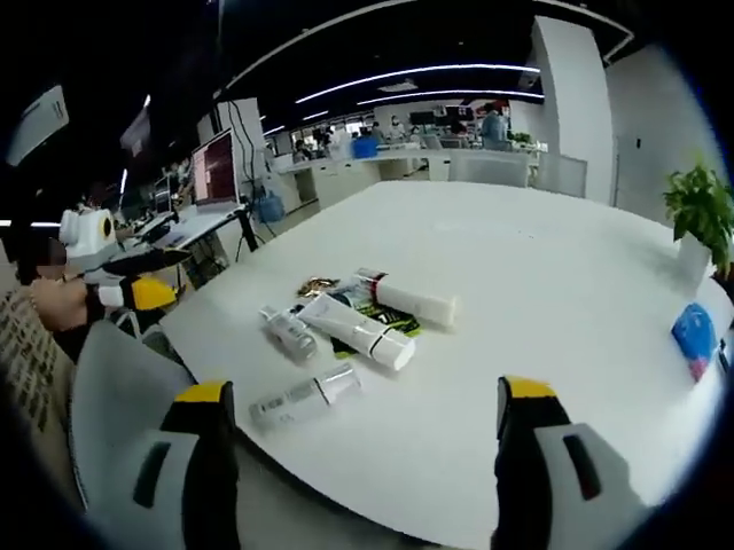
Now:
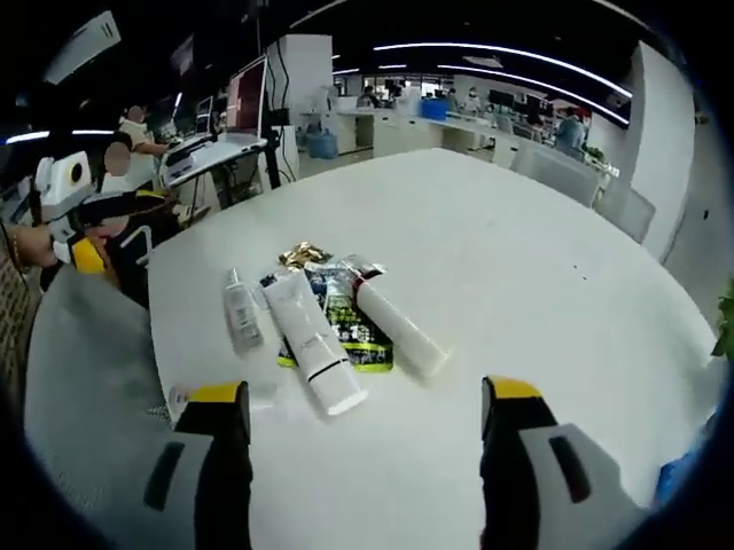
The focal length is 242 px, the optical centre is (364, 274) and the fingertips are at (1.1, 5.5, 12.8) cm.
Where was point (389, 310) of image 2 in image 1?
[404, 293]
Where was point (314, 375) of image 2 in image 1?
[372, 347]
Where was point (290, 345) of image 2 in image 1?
[341, 340]
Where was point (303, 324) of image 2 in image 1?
[345, 323]
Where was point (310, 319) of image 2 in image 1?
[348, 319]
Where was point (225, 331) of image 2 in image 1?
[277, 353]
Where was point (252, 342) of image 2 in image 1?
[309, 348]
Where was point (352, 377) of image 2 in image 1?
[397, 341]
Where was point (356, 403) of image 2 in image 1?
[408, 357]
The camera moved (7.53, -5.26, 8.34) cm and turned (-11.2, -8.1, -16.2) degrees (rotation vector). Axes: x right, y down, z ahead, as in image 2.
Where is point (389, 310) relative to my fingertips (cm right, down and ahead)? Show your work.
In image 1: (404, 293)
Lens distortion: small
Without the rotation = (404, 293) rotated by (11.2, 8.1, 16.2) degrees = (439, 262)
Disparity in x = 439 − 389 = 50 px
Pixels from centre = 439 − 364 = 75 px
Depth = (focal length × move right − pixels from centre × move ahead) ÷ disparity = (242 × 7.53 − 75 × 8.34) ÷ 50 = (1822.26 − 625.5) ÷ 50 = 1196.76 ÷ 50 = 23.9 cm
Right of the camera = (x − centre x) × depth ÷ focal length = (389 − 364) × 23.9 ÷ 242 = 2.5 cm
Down from the camera = (y − centre y) × depth ÷ focal length = (310 − 274) × 23.9 ÷ 242 = 3.6 cm
Offset = (right, down, depth) − fingertips = (2.5, 3.6, 23.9) − (1.1, 5.5, 12.8) = (1.4, -1.9, 11.1) cm
If I closed now, would that point be between the fingertips? no
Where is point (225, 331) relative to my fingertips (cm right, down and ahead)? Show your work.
In image 1: (277, 353)
Lens distortion: too large to triangulate
Depth ≈ 25.2 cm
Right of the camera ≈ -16.9 cm
Down from the camera ≈ 7.0 cm
Offset = (right, down, depth) − fingertips = (-16.9, 7.0, 25.2) − (1.1, 5.5, 12.8) = (-18.0, 1.5, 12.4) cm
If I closed now, would that point be between the fingertips? no
